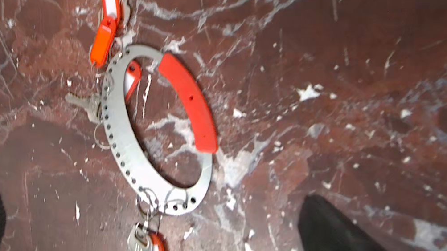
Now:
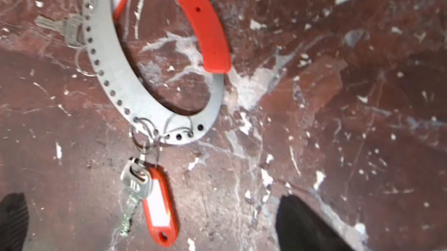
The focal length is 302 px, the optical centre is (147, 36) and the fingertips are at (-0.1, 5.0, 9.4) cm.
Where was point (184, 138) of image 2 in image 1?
[180, 209]
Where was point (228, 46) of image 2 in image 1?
[215, 130]
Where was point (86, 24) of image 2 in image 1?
[104, 103]
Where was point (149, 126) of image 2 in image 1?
[151, 196]
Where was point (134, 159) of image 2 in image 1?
[138, 225]
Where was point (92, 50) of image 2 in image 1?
[107, 125]
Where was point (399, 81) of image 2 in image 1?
[356, 171]
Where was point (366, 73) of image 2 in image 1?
[328, 162]
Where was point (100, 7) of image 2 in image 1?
[115, 90]
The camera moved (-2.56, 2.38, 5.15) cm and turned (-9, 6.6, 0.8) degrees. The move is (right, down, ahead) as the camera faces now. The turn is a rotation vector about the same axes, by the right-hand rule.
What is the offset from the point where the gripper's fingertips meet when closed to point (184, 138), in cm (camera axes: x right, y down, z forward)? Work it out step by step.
Match in image 1: (180, 209)
Lens distortion: small
With the camera's turn undone = (180, 209) rotated by (9, -6.6, -0.8) degrees = (146, 150)
Parallax in x = 146 - 184 = -38 px
Pixels from centre = 146 - 147 = -1 px
Depth = (focal length · move right - pixels from centre · move ahead) / parallax = (302 · (-2.56) - (-1) · 5.15) / (-38) = (-773.12 - (-5.15)) / (-38) = -767.97 / (-38) = 20.2 cm
Right of the camera ≈ 2.5 cm
Down from the camera ≈ 6.4 cm
Offset = (right, down, depth) - fingertips = (2.5, 6.4, 20.2) - (-0.1, 5.0, 9.4) = (2.6, 1.4, 10.8) cm
Would closing now pinch that exact spot? no
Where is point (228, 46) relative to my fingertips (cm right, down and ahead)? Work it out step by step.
Match in image 1: (215, 130)
Lens distortion: small
With the camera's turn undone = (215, 130) rotated by (9, -6.6, -0.8) degrees = (178, 78)
Parallax in x = 178 - 228 = -50 px
Pixels from centre = 178 - 147 = 31 px
Depth = (focal length · move right - pixels from centre · move ahead) / parallax = (302 · (-2.56) - 31 · 5.15) / (-50) = (-773.12 - 159.65) / (-50) = -932.77 / (-50) = 18.7 cm
Right of the camera = (x - centre x) · depth / focal length = (228 - 147) · 18.7 / 302 = 5.0 cm
Down from the camera = (y - centre y) · depth / focal length = (46 - 36) · 18.7 / 302 = 0.6 cm
Offset = (right, down, depth) - fingertips = (5.0, 0.6, 18.7) - (-0.1, 5.0, 9.4) = (5.1, -4.4, 9.3) cm
Would closing now pinch that exact spot? no
